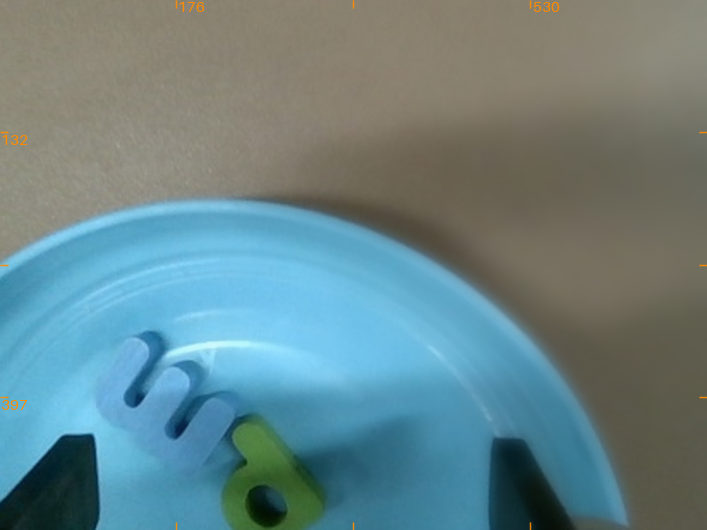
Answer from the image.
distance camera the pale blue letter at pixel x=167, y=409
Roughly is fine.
Close to 7 inches.
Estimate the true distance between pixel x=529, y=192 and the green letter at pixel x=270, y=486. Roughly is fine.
My estimate is 4 inches.
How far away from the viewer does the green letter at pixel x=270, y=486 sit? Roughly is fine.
Its depth is about 7 inches.
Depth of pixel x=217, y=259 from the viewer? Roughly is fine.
Its depth is about 7 inches.
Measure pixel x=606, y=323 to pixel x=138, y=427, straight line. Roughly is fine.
They're about 5 inches apart.
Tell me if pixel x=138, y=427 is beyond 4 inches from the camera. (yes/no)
yes
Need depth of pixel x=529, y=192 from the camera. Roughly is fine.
It's about 7 inches away.
